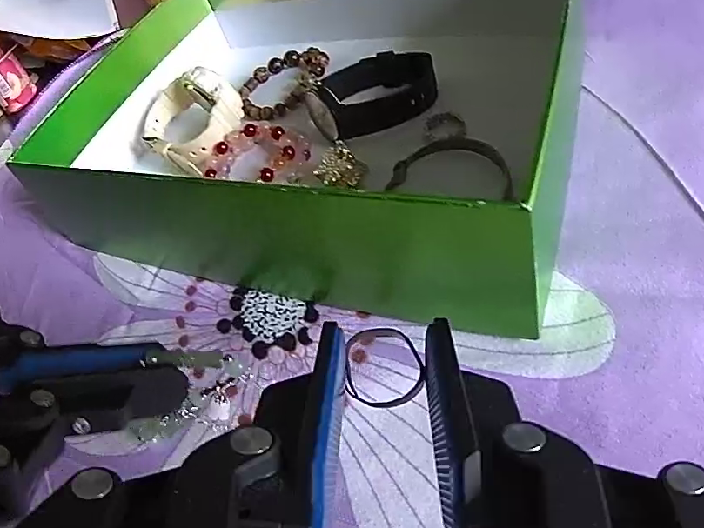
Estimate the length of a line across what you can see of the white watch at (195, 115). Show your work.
Real span ≈ 5.8 cm
Edge pixels: (162, 157), (224, 80)
Span in the image = √((224 − 162)² + (157 − 80)²) = 99 px
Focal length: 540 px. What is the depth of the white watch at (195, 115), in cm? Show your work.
Distance = focal length × real span / span in the image = 540 × 5.8 / 99 = 31.6 cm
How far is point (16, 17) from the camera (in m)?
0.438
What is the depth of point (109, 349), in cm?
15.1
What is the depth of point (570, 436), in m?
0.157
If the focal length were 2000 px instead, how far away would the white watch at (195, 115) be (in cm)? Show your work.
Distance = focal length × real span / span in the image = 2000 × 5.8 / 99 = 117.2 cm
